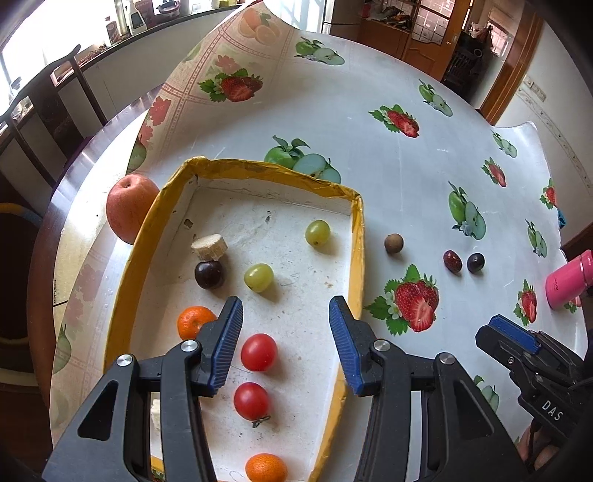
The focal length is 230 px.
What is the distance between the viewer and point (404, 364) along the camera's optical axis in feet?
0.211

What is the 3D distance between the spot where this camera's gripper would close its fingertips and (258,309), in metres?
0.078

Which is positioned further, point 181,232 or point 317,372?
point 181,232

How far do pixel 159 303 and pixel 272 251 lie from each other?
0.407ft

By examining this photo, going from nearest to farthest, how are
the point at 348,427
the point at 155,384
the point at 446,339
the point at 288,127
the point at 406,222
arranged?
1. the point at 155,384
2. the point at 348,427
3. the point at 446,339
4. the point at 406,222
5. the point at 288,127

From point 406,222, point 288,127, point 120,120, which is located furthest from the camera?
point 120,120

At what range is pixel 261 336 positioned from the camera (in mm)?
170

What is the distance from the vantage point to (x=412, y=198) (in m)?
0.254

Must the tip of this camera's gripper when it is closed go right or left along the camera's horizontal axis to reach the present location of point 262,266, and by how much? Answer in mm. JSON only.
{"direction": "left", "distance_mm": 19}

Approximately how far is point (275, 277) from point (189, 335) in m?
0.095

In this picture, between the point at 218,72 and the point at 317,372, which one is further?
the point at 218,72

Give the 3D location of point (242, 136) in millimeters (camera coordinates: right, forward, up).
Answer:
(-54, 265, 135)

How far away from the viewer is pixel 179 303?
0.642 feet

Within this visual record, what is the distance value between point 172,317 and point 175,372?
0.148 m

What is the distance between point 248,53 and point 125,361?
0.412 metres

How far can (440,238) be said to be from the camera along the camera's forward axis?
0.791ft

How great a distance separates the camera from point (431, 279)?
222 mm

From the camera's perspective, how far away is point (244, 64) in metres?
0.277

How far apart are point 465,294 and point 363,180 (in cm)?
19.5

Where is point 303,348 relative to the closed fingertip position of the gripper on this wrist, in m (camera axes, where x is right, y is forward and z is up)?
(0.016, 0.055, -0.058)

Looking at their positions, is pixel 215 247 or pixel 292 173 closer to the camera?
pixel 215 247

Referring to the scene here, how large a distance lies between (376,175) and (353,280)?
14.4cm

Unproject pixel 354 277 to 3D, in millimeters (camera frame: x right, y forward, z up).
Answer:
(60, 190, -30)

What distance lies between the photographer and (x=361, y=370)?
69 mm

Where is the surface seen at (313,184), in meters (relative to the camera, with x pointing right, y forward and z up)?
(0.028, 0.224, 0.059)

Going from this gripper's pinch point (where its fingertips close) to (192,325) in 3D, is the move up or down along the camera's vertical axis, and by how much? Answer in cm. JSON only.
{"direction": "down", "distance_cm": 3.0}

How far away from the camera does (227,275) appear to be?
21.1 centimetres
